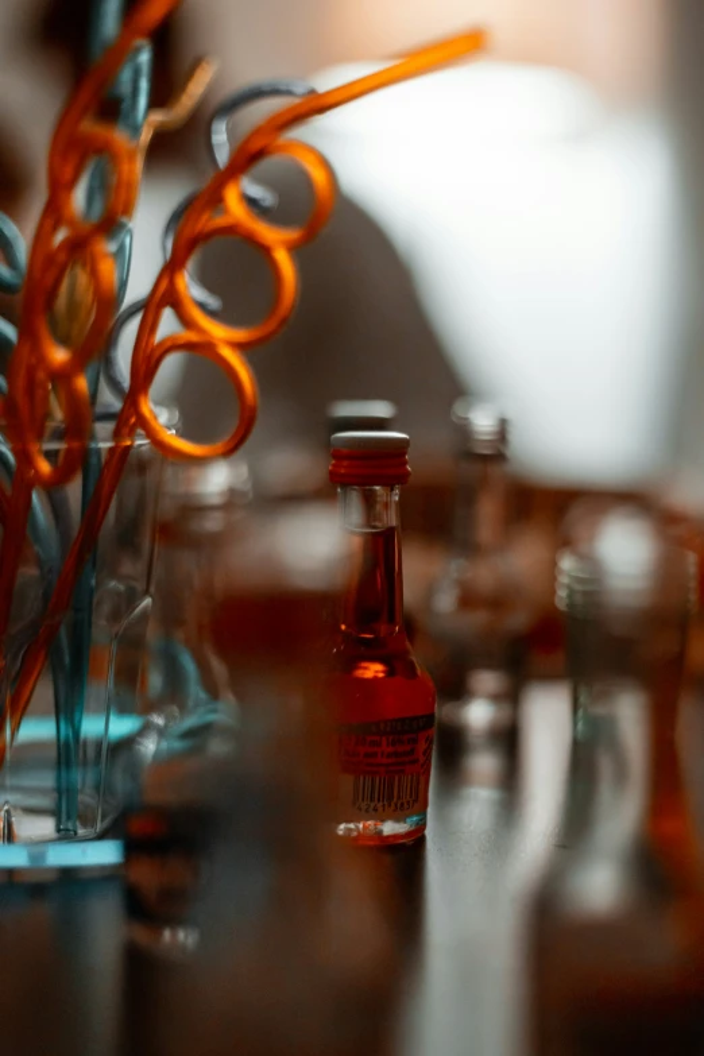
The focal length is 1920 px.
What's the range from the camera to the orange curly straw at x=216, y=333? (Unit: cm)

54.9 cm

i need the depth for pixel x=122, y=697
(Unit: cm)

56.5 cm

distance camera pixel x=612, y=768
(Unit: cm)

64.1 cm

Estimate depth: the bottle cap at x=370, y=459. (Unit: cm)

54.0 cm

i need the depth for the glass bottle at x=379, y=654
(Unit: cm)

56.0 cm

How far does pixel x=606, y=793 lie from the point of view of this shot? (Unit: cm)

62.5 cm

